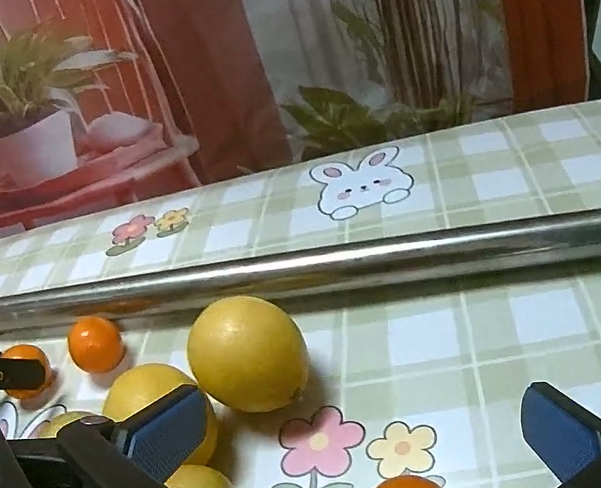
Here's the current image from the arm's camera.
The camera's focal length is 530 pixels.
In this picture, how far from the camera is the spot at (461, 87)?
Around 0.664 m.
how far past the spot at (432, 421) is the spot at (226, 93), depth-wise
Around 0.439 m.
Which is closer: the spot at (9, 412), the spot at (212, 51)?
The spot at (9, 412).
